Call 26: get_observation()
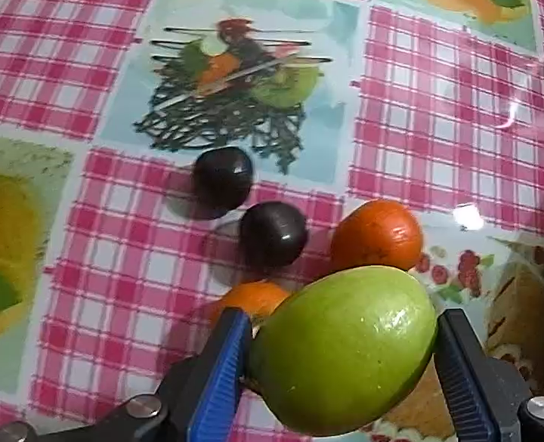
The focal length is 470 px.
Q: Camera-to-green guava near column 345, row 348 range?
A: About 9.7 cm from the camera.
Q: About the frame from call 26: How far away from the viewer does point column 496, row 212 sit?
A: 21.7 cm.
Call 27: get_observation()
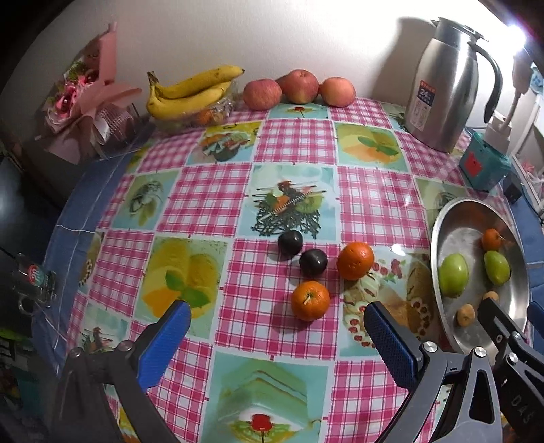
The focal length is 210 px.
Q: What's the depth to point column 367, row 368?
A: It's 16.3 cm away.
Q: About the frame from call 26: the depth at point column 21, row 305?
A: I'd say 18.2 cm.
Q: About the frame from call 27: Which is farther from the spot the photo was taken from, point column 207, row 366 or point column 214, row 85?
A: point column 214, row 85
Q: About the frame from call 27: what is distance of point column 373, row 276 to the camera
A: Maybe 20.4 cm.
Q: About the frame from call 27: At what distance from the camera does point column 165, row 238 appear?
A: It's roughly 25.4 cm from the lens.
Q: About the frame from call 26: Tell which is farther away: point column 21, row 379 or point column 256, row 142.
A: Point column 256, row 142 is the farther one.
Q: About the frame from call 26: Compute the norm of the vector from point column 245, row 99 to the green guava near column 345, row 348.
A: 15.3 cm
